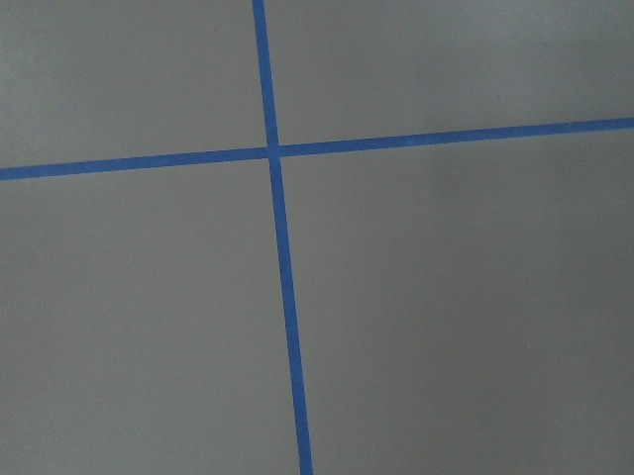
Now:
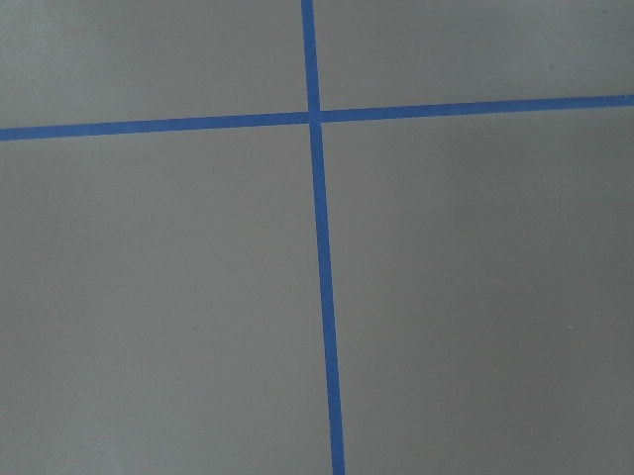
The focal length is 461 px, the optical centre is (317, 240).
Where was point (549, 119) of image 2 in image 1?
[498, 147]
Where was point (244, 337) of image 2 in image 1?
[210, 372]
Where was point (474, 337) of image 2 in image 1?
[436, 361]
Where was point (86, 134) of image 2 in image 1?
[46, 175]
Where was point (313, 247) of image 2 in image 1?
[276, 279]
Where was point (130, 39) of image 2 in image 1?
[88, 80]
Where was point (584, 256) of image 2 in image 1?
[538, 277]
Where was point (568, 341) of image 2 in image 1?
[527, 361]
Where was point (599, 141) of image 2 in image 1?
[546, 166]
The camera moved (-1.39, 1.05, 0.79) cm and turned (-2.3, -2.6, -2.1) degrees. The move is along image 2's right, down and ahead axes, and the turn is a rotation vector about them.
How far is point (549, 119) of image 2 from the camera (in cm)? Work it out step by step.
Same point in image 1: (498, 147)
Lens distortion: small
Without the rotation = (498, 147) rotated by (2.3, 2.6, 2.1) degrees = (528, 133)
Parallax in x = 528 − 549 = -21 px
Pixels from centre = 528 − 317 = 211 px
Depth = (focal length × move right − pixels from centre × move ahead) / parallax = (461 × (-1.39) − 211 × 0.79) / (-21) = (-640.79 − 166.69) / (-21) = -807.48 / (-21) = 38.5 cm
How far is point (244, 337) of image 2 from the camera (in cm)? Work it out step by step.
Same point in image 1: (210, 372)
Lens distortion: small
Without the rotation = (210, 372) rotated by (2.3, 2.6, 2.1) degrees = (229, 348)
Parallax in x = 229 − 244 = -15 px
Pixels from centre = 229 − 317 = -88 px
Depth = (focal length × move right − pixels from centre × move ahead) / parallax = (461 × (-1.39) − (-88) × 0.79) / (-15) = (-640.79 − (-69.52)) / (-15) = -571.27 / (-15) = 38.1 cm
